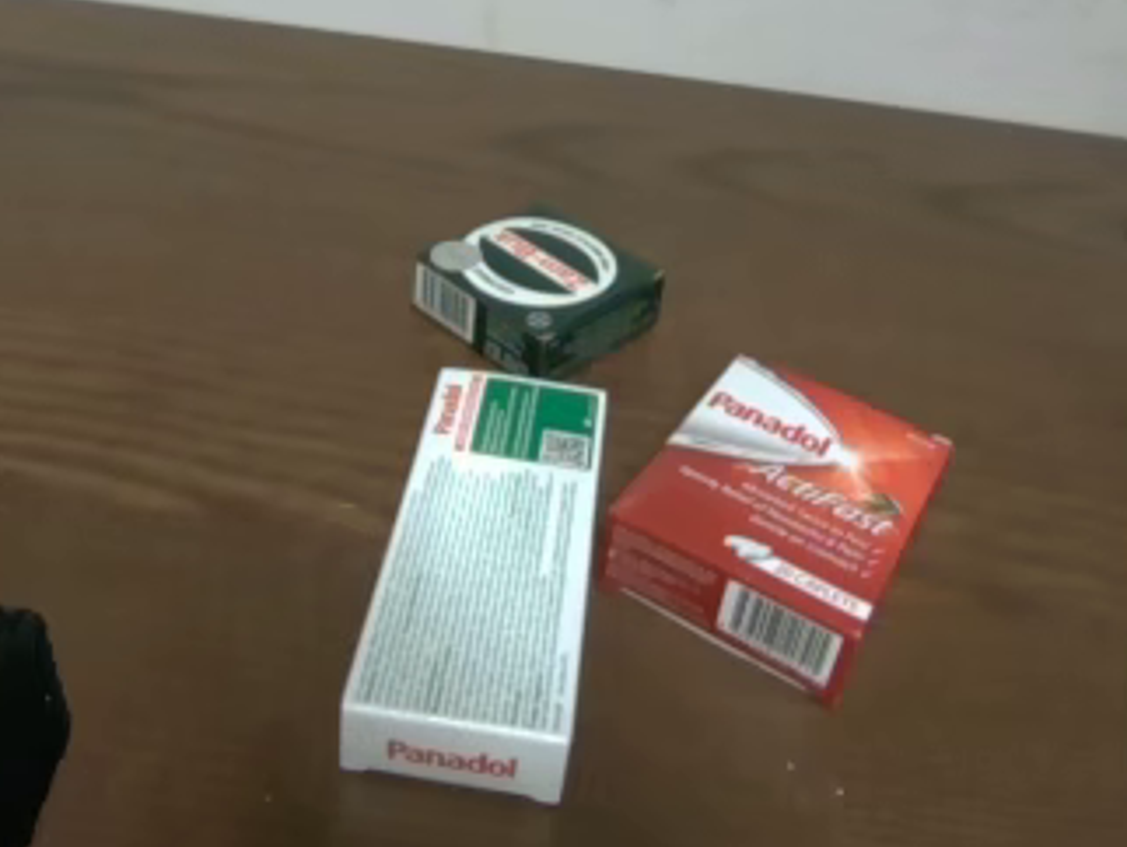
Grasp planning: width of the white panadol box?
50 mm
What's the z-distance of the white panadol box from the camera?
246 mm, roughly.
